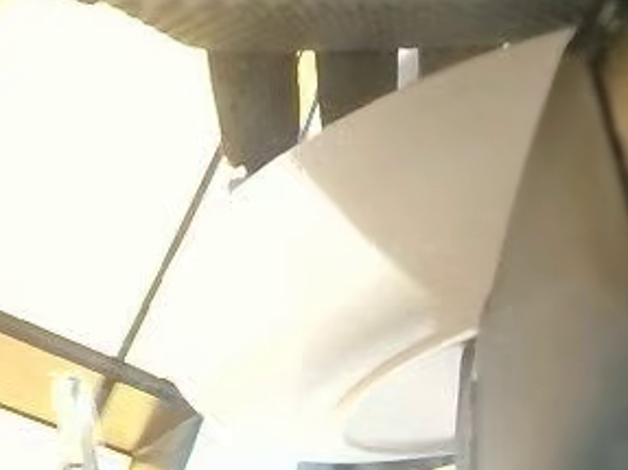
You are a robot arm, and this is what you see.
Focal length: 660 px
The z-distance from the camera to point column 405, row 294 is 4 in.
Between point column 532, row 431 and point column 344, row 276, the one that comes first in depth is point column 532, row 431.
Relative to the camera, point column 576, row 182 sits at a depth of 2 in.
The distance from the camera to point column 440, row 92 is 3 in.
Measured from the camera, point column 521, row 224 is 3 in away.
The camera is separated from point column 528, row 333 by 3 in.
